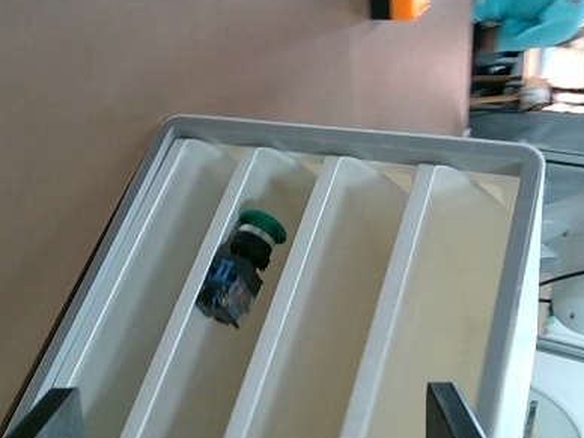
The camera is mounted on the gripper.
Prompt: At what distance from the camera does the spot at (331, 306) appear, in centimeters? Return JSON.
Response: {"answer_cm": 38}

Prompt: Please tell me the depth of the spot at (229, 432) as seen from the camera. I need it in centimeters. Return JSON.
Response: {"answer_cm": 34}

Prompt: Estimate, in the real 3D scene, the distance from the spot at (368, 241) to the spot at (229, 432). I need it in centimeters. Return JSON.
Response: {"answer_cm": 15}

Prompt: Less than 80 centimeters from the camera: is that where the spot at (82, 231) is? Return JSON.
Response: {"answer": true}

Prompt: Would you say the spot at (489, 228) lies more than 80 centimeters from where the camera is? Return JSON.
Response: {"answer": false}

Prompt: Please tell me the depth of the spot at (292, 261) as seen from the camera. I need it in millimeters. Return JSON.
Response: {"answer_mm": 378}

